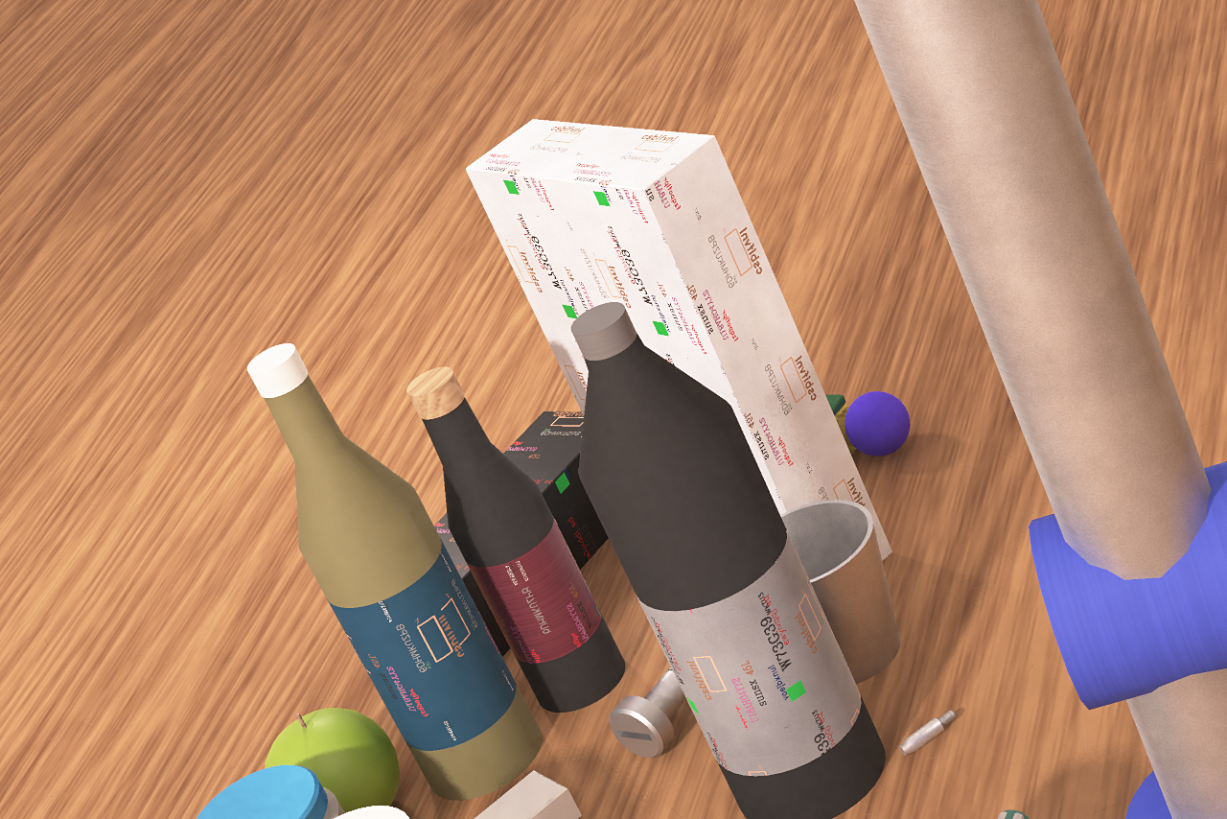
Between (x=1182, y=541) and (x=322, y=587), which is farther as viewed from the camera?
(x=322, y=587)

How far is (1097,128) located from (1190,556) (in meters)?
0.919

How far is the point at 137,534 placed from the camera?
2114 mm

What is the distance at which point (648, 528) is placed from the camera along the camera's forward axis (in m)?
1.364

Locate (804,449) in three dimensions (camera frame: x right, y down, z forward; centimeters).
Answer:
(11.5, 2.4, 159.4)

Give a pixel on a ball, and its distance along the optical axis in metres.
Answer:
(877, 423), 1.728 metres

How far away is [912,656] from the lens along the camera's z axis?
5.083 ft

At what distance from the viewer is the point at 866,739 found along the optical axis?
145.6 centimetres

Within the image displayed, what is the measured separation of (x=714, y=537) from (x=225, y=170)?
1526mm

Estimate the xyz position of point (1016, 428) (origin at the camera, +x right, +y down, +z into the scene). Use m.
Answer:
(0.261, 0.012, 1.718)

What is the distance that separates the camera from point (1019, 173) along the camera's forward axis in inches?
42.76

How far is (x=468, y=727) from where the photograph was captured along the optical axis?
1.583 meters

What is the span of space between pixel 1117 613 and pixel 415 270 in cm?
125.0

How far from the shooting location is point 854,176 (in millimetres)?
2145

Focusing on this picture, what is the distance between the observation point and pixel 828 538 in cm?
157.6

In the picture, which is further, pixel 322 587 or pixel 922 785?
pixel 322 587

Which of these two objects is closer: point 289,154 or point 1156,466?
point 1156,466

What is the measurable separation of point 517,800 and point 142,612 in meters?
0.546
